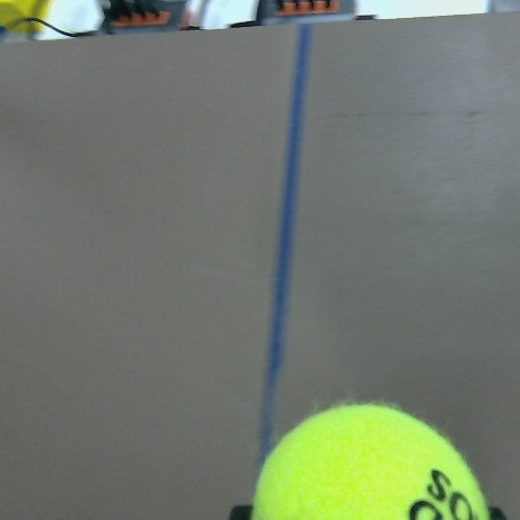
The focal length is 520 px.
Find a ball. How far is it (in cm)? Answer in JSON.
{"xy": [355, 461], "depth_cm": 13.0}
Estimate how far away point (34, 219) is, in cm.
38.2
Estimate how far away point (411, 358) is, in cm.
31.4
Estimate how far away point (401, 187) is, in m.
0.34
